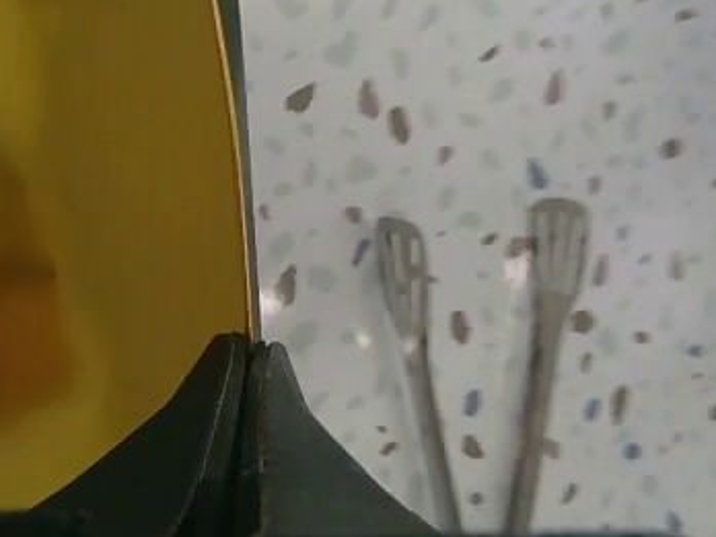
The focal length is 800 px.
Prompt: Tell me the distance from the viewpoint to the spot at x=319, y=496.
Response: Approximately 7.9 centimeters

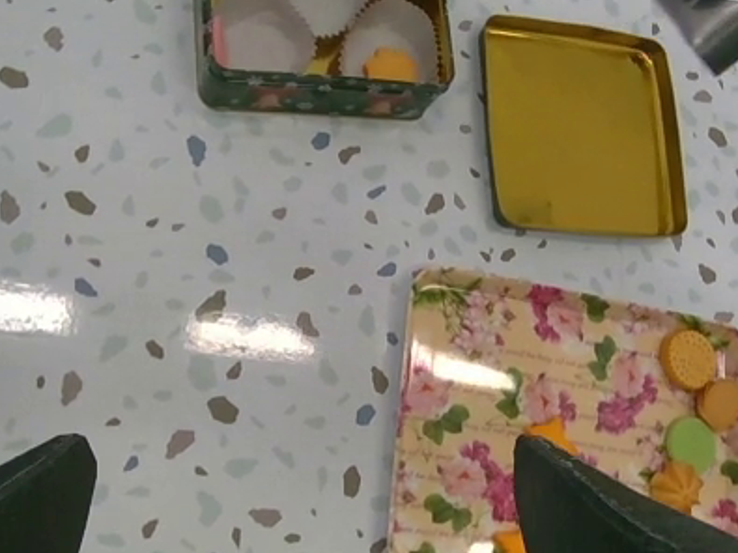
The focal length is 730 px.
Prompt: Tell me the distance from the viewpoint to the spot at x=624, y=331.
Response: Approximately 57.3 centimeters

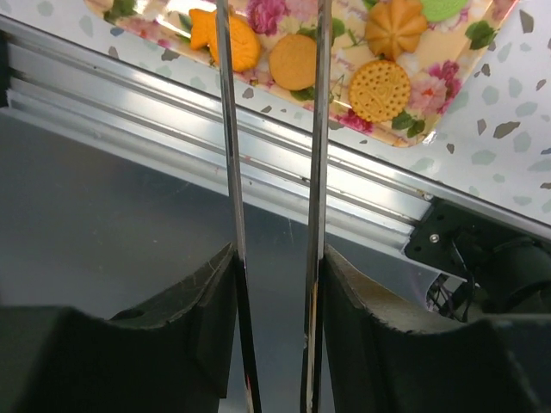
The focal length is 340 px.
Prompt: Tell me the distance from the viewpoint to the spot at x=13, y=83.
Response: Approximately 31.1 centimeters

